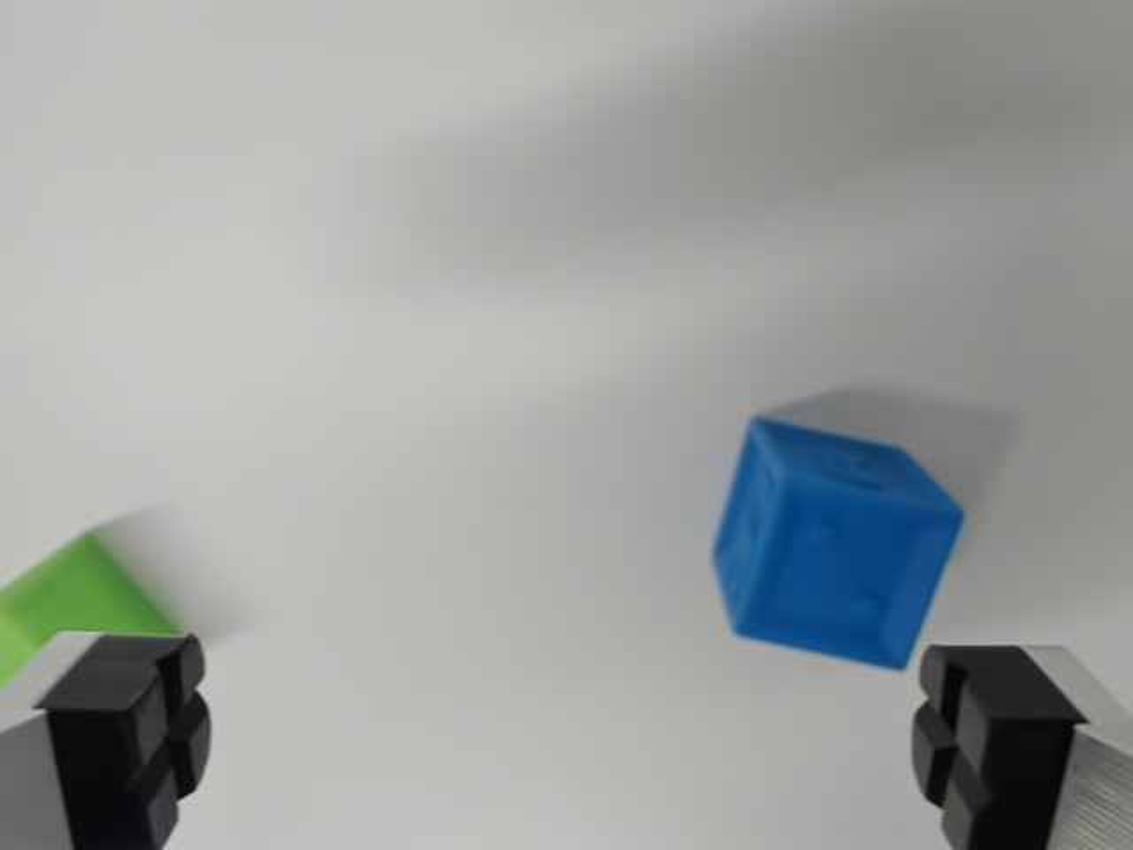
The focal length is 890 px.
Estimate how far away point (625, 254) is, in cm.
29.0
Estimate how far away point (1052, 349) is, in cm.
30.0
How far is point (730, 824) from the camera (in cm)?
36.0
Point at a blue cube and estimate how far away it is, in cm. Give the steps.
Pixel: (840, 532)
Endpoints: (724, 520), (942, 568)
Apparent span = sqrt((942 - 724)**2 + (568 - 520)**2) = 223 px
Physical span ~ 7.2 cm
Depth = focal length * physical span / apparent span = 890 * 7.2 / 223 = 28.7 cm
